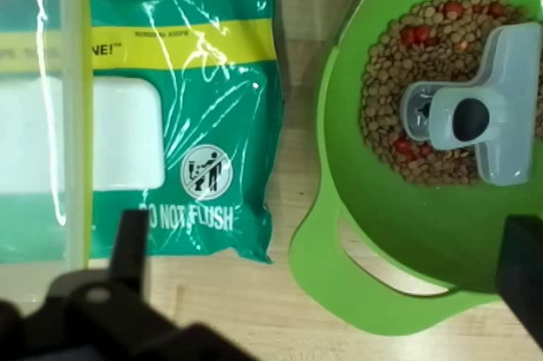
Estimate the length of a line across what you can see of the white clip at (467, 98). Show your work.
Physical span ≈ 7.1 cm
Edges: (402, 93), (536, 105)
Span in pixels = √((536 − 402)² + (105 − 93)²) = 135 px
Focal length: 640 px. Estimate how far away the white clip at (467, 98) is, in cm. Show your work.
Distance from the camera = focal length × physical span / span in pixels = 640 × 7.1 / 135 = 33.7 cm
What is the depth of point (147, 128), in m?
0.329
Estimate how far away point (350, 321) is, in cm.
32.6
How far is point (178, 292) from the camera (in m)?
0.404
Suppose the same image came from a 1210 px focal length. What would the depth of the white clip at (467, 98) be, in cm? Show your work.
Distance from the camera = focal length × physical span / span in pixels = 1210 × 7.1 / 135 = 63.6 cm
